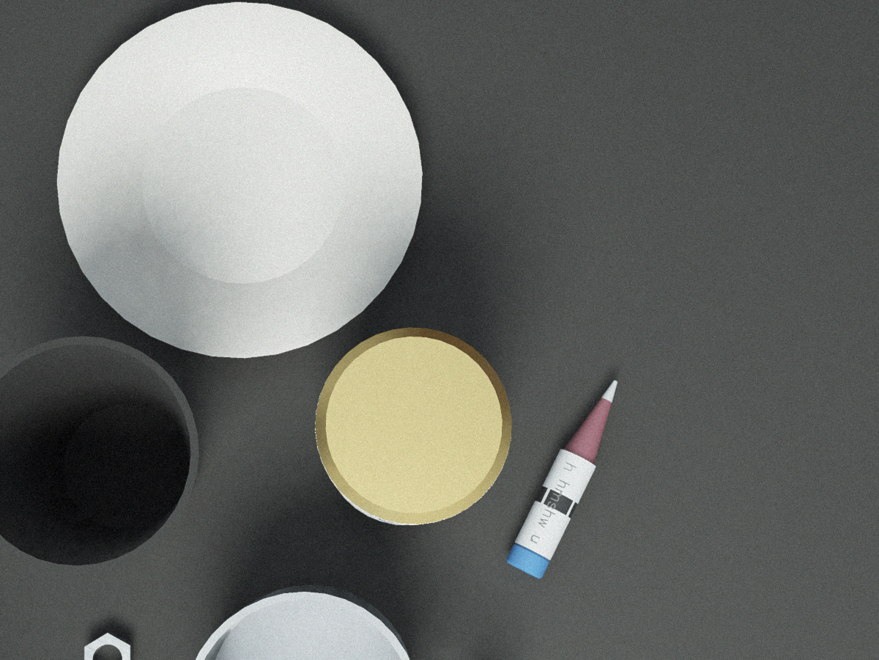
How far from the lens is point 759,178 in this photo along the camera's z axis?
2.293ft

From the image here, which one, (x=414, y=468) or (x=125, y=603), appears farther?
(x=125, y=603)

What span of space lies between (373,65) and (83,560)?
256 mm

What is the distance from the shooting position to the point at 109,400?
0.657 metres

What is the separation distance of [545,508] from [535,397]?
0.052 metres

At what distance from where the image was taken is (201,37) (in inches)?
26.78

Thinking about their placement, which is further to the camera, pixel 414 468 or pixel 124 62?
pixel 124 62

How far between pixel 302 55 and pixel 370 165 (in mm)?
59

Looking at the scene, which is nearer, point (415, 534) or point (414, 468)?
point (414, 468)

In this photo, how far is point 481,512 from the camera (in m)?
0.673

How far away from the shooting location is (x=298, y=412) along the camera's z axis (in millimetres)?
675

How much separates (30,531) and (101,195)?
164 millimetres

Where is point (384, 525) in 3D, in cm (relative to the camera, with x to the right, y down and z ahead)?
(-2.4, 8.6, 67.0)

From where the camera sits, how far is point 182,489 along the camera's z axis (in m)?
0.664

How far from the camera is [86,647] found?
64.7cm

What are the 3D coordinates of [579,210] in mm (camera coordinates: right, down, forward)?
(64, -54, 693)

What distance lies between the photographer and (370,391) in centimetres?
56.7
